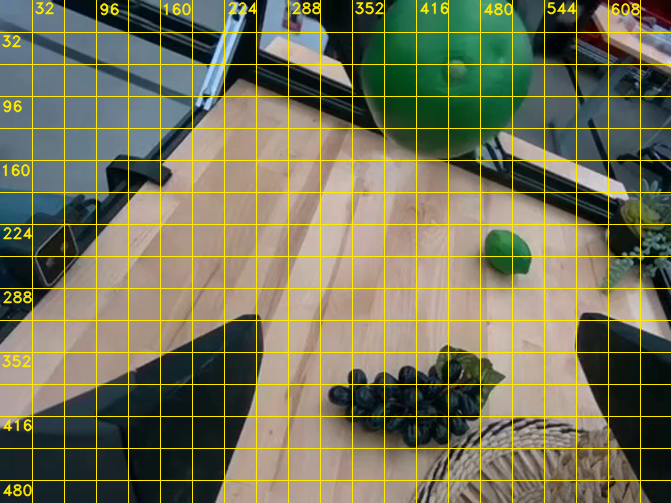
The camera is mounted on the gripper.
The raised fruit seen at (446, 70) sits 0.088 meters from the gripper's fingertips.
